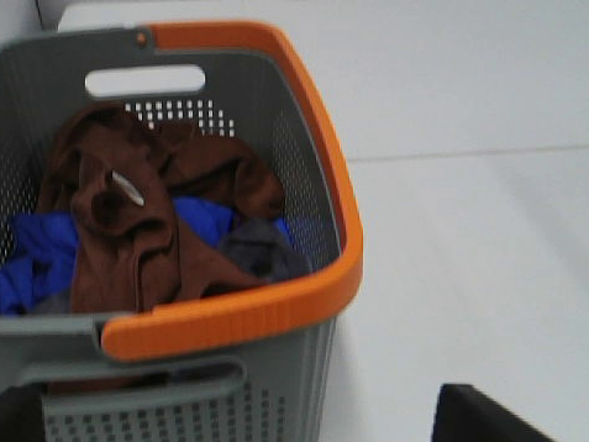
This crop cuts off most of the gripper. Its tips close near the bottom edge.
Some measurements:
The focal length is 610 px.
Question: How much lateral travel brings the tool tip in line with the blue cloth at pixel <40, 268>?
Answer: Left by 6.0 inches.

Question: How far do I shift left or right to line up with the dark brown towel at pixel <142, 259>?
Answer: Left by 2.5 inches.

Question: Work out how far left or right the grey cloth at pixel <254, 246> is from the claw.
Answer: Right by 0.8 inches.

Question: How far must you still advance to be level with the blue cloth at pixel <40, 268>?
Answer: About 14.1 inches.

Question: Are my fingertips within 15 inches of the grey basket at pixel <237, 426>?
Answer: Yes.

